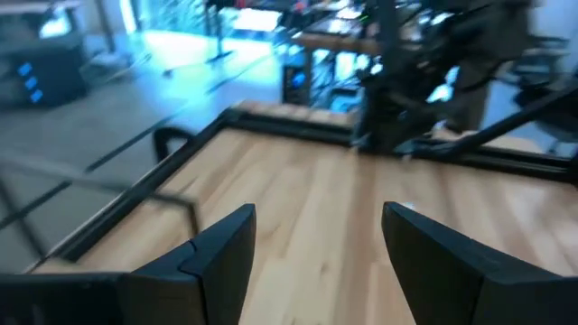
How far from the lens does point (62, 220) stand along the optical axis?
1560 millimetres

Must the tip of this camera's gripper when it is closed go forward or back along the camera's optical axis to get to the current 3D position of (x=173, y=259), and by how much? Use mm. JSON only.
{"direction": "back", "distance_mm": 45}

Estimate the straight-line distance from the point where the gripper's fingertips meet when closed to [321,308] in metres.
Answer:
0.261

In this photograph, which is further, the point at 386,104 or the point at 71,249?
the point at 386,104

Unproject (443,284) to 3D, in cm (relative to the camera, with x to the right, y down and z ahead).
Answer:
(3.6, 2.9, 6.9)

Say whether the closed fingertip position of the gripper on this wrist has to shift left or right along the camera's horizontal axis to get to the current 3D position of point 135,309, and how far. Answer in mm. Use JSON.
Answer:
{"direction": "left", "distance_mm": 32}

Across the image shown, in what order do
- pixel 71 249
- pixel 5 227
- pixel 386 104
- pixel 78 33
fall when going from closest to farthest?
pixel 71 249 → pixel 386 104 → pixel 5 227 → pixel 78 33

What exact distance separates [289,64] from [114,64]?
8.041 feet

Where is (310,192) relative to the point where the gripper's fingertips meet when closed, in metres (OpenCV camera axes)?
(0.021, 0.028, 0.392)

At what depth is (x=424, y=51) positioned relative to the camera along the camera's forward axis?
392 millimetres

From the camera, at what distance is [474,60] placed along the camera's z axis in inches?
14.27

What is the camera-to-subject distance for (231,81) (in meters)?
3.559

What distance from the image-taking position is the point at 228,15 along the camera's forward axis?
3.944 metres

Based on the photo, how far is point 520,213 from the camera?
47.6 cm

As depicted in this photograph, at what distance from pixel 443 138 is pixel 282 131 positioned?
0.364 meters

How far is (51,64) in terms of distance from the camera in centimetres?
269.1

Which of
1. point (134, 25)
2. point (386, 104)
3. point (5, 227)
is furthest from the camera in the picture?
point (134, 25)

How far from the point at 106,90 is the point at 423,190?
11.819 feet

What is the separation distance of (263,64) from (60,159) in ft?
9.312

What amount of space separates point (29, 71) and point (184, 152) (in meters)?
3.074

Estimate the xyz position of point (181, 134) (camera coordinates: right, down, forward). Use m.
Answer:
(-0.225, -0.062, 0.592)

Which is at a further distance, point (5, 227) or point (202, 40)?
point (202, 40)

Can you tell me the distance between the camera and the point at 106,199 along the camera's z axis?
1.719 meters

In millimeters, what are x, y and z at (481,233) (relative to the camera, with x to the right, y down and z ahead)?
(284, 102, 434)

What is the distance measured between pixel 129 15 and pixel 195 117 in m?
2.554

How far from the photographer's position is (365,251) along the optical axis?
0.398m

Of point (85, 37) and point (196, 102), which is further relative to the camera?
point (85, 37)
